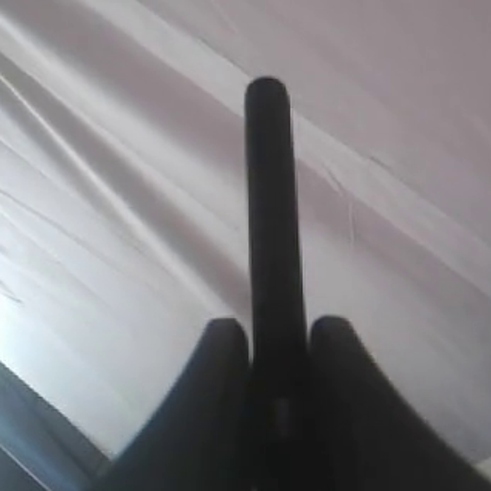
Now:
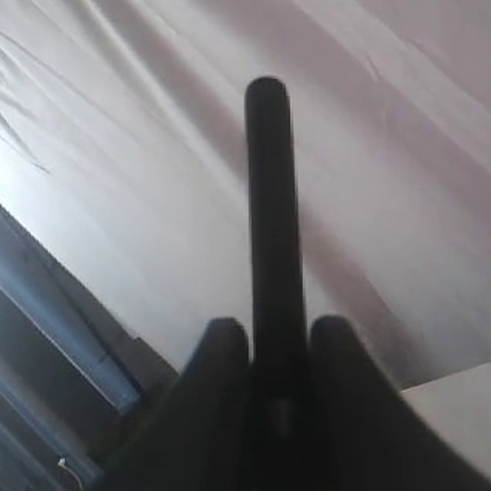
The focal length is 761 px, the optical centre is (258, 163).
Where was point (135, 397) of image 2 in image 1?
out of view
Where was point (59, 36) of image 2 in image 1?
[29, 171]
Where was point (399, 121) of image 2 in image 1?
[364, 229]
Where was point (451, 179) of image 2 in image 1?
[421, 281]
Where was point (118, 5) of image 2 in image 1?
[85, 139]
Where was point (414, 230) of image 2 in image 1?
[392, 333]
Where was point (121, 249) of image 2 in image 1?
[102, 375]
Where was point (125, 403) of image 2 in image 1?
out of view
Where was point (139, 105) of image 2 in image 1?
[112, 231]
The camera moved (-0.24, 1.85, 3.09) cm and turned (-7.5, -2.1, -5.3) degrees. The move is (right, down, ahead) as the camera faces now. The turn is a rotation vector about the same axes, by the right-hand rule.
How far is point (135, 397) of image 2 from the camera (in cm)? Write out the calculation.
Same point in image 1: out of view, so can't triangulate
Depth ~ 317.7 cm
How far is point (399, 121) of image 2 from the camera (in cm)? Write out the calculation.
Same point in image 1: (364, 229)
Lens distortion: small
With the camera's turn undone = (364, 229) rotated by (7.5, 2.1, 5.3) degrees = (390, 140)
Parallax in y = 140 - 121 = 19 px
Pixels from centre = 140 - 163 = -23 px
Depth = (focal length * move down - pixels from centre * move ahead) / parallax = (761 * 1.85 - (-23) * 3.09) / 19 = (1407.85 - (-71.07)) / 19 = 1478.92 / 19 = 77.8 cm
